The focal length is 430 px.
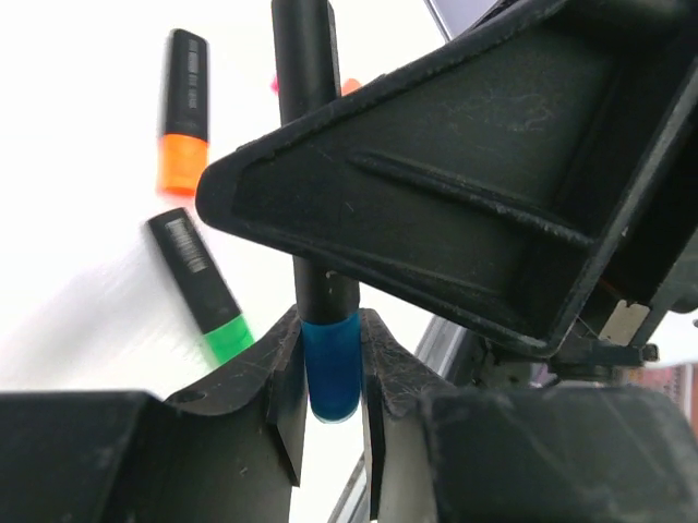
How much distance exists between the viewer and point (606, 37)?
6.9 cm

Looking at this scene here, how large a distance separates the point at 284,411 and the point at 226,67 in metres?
0.278

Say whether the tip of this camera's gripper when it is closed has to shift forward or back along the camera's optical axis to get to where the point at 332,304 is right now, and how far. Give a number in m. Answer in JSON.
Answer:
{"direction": "back", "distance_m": 0.044}

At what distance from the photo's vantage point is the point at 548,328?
3.27 inches

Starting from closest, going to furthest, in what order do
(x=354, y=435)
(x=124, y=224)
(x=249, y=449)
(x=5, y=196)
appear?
(x=249, y=449)
(x=5, y=196)
(x=124, y=224)
(x=354, y=435)

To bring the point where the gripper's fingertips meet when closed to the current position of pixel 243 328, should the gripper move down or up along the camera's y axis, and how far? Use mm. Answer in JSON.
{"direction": "down", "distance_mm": 21}

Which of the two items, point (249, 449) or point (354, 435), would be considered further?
point (354, 435)

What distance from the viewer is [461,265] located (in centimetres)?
8.8

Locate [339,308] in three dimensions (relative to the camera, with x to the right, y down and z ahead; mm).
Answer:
(-3, 10, 106)

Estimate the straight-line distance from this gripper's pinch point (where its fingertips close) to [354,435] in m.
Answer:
0.210

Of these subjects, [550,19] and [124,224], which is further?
[124,224]

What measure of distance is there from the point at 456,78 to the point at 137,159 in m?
0.223

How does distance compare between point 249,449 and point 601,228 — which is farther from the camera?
point 601,228

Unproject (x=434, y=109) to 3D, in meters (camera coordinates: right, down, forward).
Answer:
(0.015, -0.029, 0.077)

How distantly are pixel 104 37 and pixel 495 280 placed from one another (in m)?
0.264

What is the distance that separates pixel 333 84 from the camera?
89 millimetres

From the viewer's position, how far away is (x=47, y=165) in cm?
21.4

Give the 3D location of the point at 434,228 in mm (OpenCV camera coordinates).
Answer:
(16, -8, 85)

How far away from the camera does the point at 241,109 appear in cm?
29.4

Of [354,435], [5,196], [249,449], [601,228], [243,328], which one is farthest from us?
[354,435]

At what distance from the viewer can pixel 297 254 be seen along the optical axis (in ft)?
0.294

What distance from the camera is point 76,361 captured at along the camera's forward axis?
0.213 m

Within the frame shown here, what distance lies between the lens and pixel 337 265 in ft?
0.290

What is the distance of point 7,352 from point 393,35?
1.319 ft

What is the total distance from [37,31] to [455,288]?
258 millimetres

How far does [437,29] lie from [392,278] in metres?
0.484

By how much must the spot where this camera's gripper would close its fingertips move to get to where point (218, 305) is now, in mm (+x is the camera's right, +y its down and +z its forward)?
(-73, 6, 101)
